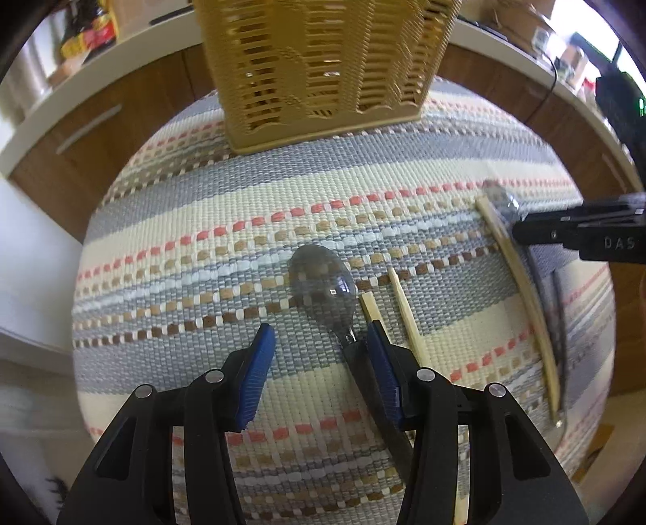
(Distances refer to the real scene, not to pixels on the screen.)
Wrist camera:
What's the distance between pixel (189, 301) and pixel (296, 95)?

roughly 5.9 in

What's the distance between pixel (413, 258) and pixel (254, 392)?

roughly 4.5 in

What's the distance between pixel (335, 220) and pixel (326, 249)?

roughly 0.8 in

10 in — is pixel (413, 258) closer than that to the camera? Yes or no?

yes

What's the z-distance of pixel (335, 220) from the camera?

It's 6.0 in away.

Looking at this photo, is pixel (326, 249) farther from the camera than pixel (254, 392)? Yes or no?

yes

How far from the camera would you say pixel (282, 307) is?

I'd say 5.2 in.

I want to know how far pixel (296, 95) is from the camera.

The depth is 5.5 in.

